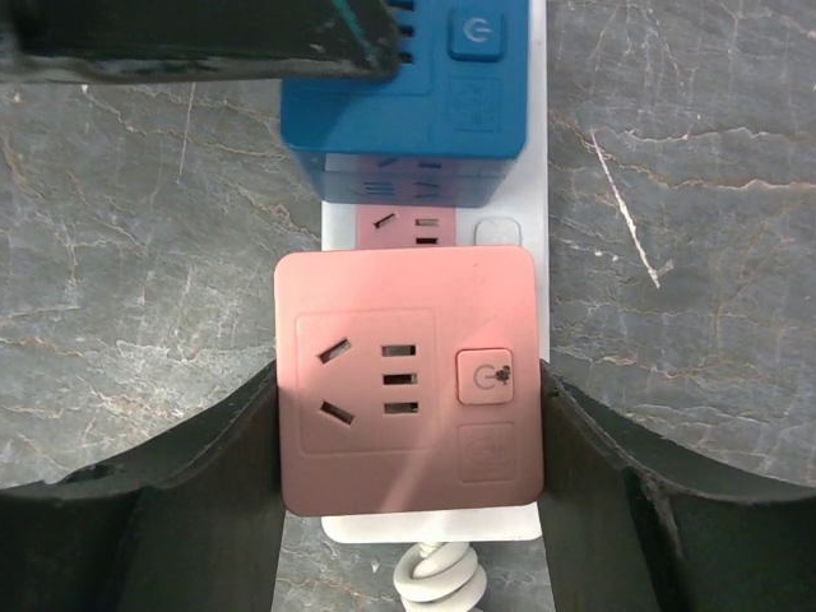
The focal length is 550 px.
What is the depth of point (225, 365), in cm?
21.4
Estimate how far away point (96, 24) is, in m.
0.082
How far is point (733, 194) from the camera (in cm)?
22.3
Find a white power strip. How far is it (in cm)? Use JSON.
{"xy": [510, 222], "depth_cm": 18.8}
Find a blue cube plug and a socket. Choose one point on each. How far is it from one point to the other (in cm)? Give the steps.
Blue cube plug: pixel (412, 139), depth: about 12.9 cm
Socket: pixel (404, 321), depth: about 12.1 cm
Offset across the image: about 4.3 cm
Depth offset = 12.9 - 12.1 = 0.8 cm
Total distance = sqrt(offset across the image^2 + depth offset^2) = sqrt(4.3^2 + 0.8^2) = 4.4 cm
